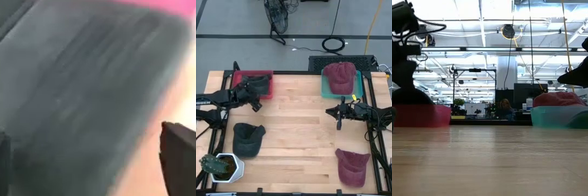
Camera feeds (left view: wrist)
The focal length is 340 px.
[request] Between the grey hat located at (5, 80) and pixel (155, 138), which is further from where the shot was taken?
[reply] Pixel (155, 138)
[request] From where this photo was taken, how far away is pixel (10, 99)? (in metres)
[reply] 0.152 m
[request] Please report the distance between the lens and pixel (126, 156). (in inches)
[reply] 5.5 in
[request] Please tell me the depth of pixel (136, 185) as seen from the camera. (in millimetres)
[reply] 202 mm
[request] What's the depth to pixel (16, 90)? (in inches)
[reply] 6.0 in
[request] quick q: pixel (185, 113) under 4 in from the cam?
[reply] No
